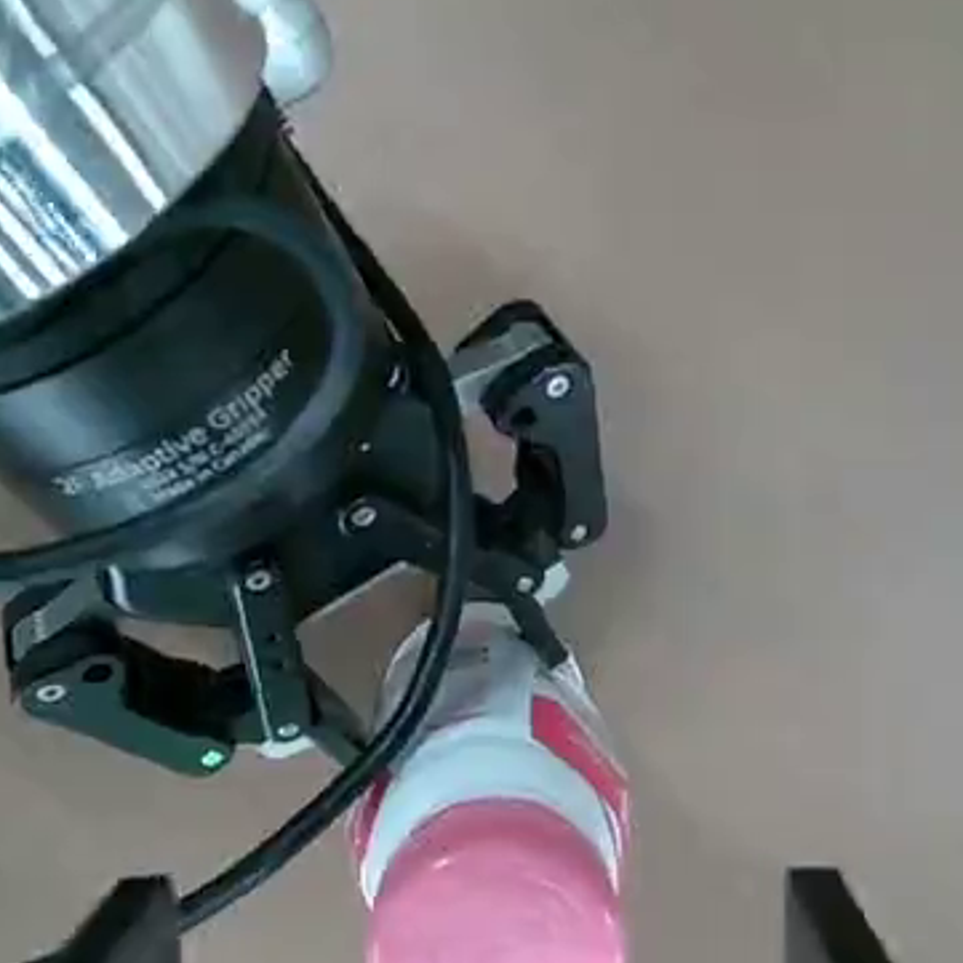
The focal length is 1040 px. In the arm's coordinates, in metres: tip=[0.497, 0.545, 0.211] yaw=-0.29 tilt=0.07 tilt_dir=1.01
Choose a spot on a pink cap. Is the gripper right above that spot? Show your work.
Pink cap: at (497, 953)
Spot straight below the gripper: (491, 877)
Error right in the picture: about 0.001 m
Error up in the picture: about -0.011 m
Picture right, in the arm's axes = (cos(yaw), sin(yaw)) = (cos(-0.29), sin(-0.29)) = (0.958, -0.286)
Picture up, in the arm's axes = (-sin(yaw), cos(yaw)) = (0.286, 0.958)
Move = error right * picture right + error up * picture up = 0.001 * (0.958, -0.286) + (-0.011) * (0.286, 0.958) = (-0.002, -0.011) m
Target = tip + move = (0.497, 0.545) + (-0.002, -0.011) = (0.495, 0.534) m
Distance to move = sqrt((-0.002)^2 + (-0.011)^2) = 0.011 m
Lined up (within 0.02 m)? 0.011 < 0.02, so yes
